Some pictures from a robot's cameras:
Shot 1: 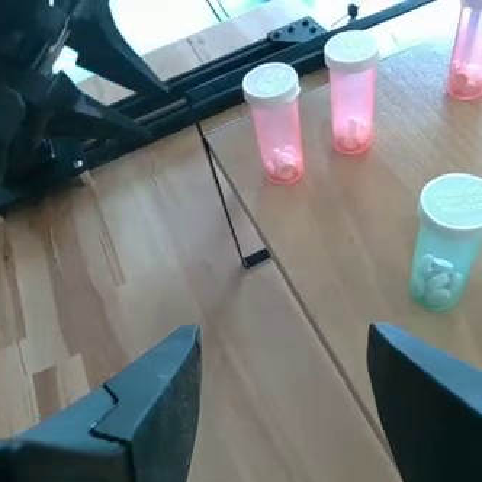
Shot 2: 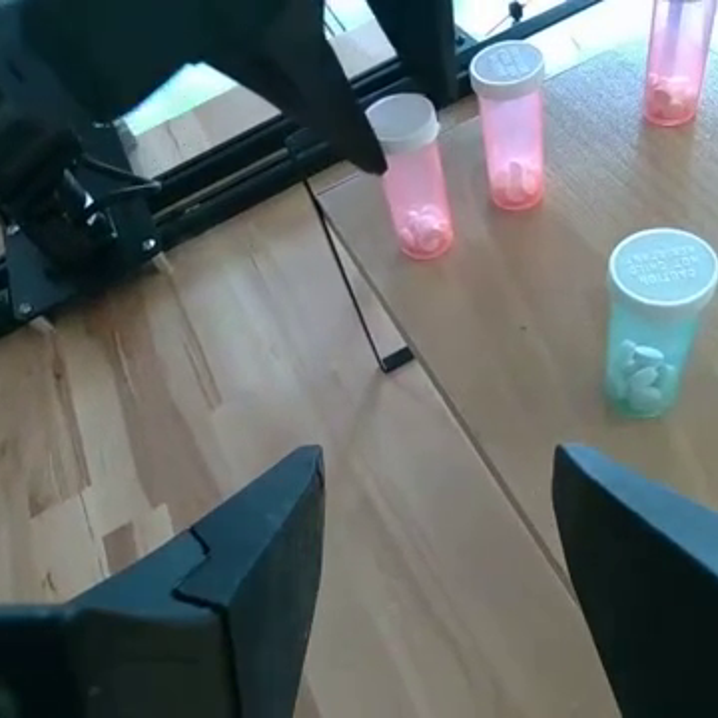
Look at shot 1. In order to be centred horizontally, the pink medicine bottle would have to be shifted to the left.
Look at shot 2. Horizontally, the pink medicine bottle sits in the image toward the right.
